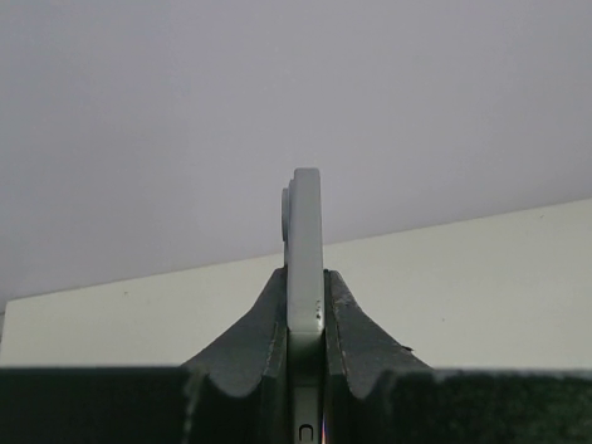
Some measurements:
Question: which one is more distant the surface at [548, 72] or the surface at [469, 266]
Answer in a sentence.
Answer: The surface at [469, 266] lies farther out.

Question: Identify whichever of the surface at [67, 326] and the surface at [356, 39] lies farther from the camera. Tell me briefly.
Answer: the surface at [67, 326]

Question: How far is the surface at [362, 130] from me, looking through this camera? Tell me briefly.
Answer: Estimated at 41.3 cm.

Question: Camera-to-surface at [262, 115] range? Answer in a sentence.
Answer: The depth is 37.7 cm.

